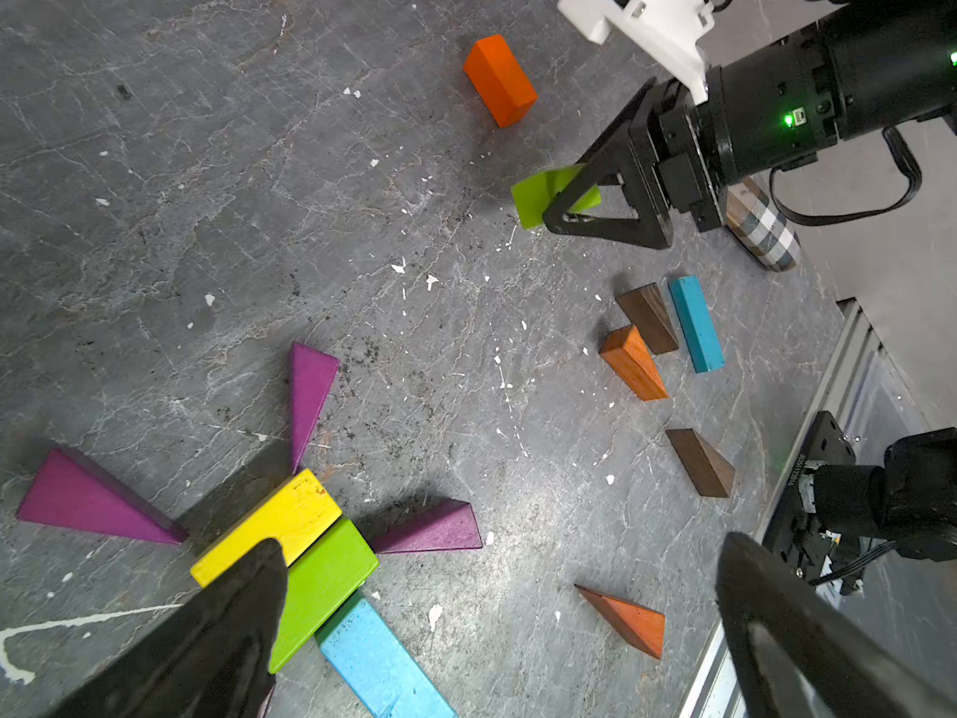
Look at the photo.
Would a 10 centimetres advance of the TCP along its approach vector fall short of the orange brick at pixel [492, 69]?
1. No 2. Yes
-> 2
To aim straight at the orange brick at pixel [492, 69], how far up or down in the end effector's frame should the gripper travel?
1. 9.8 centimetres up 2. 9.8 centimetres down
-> 1
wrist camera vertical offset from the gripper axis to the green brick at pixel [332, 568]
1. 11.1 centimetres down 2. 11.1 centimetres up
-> 1
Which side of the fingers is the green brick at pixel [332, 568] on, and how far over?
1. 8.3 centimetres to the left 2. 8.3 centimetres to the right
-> 1
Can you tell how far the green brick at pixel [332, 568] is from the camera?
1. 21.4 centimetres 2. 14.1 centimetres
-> 1
